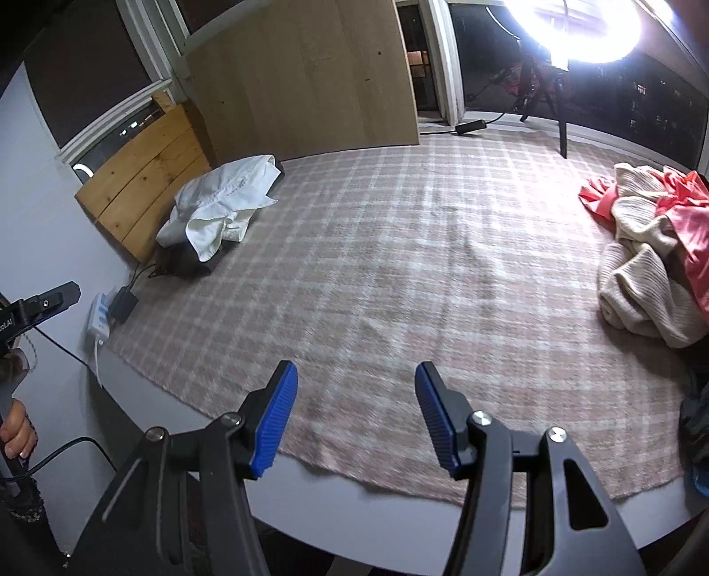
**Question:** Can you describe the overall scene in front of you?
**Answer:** A table covered with a cloth stands by some windows, with a bright ring light on a small tripod at the back. Crumpled fabric lies in piles at the left and right sides, and the middle of the table is clear. Two gripper jaws with blue pads reach in from the bottom, and a person's hand is visible at the left edge.

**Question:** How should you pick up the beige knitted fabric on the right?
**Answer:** Pinch a fold and lift gently.

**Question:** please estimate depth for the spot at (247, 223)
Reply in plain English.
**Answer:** I'd say 44.3 centimeters.

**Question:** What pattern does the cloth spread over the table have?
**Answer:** Plaid

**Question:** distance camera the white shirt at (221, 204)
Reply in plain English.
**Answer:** 40.2 centimeters.

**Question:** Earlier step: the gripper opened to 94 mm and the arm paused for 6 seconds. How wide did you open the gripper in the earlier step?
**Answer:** I opened the gripper to 94 mm.

